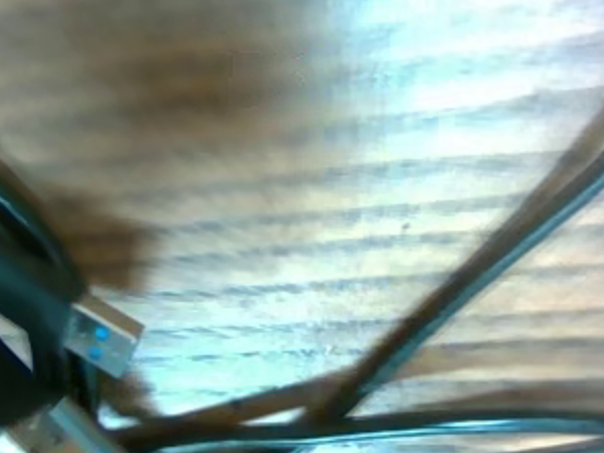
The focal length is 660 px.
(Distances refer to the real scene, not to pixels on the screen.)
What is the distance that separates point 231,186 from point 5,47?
0.049m

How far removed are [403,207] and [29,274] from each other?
0.073 m

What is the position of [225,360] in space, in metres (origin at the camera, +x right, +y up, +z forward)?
(-0.016, -0.028, 0.136)

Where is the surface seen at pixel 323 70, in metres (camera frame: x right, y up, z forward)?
(0.003, 0.028, 0.123)

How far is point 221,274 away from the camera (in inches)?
5.16

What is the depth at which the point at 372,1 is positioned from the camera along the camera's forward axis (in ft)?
0.395

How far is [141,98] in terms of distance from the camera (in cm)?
12.1

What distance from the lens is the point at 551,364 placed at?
142 mm

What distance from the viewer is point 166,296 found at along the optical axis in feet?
0.431

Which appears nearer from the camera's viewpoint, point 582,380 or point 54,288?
point 54,288

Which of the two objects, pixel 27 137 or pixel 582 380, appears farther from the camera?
pixel 582 380

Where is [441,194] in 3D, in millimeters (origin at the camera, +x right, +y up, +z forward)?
(25, 6, 131)

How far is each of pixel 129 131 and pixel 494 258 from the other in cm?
7.4

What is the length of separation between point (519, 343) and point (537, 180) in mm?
33

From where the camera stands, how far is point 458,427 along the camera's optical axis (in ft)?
0.471

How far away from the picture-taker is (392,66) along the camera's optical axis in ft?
0.406

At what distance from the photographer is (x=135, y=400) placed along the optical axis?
137mm

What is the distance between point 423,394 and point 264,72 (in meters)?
0.073

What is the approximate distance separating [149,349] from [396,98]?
0.226 feet

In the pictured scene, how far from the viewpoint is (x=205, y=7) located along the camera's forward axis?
118 mm

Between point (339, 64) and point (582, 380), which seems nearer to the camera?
point (339, 64)
